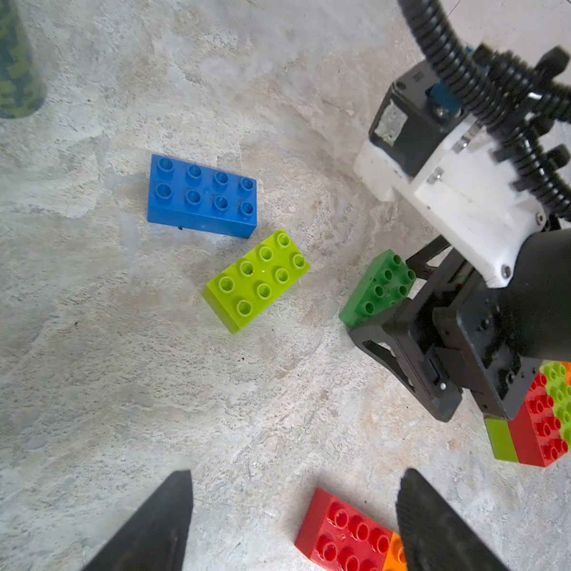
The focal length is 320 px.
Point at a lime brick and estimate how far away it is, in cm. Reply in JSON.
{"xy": [259, 278], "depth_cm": 19.0}
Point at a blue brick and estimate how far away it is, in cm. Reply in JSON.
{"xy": [205, 199], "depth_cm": 18.7}
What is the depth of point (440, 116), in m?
0.123
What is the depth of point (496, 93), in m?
0.106
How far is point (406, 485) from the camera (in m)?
0.088
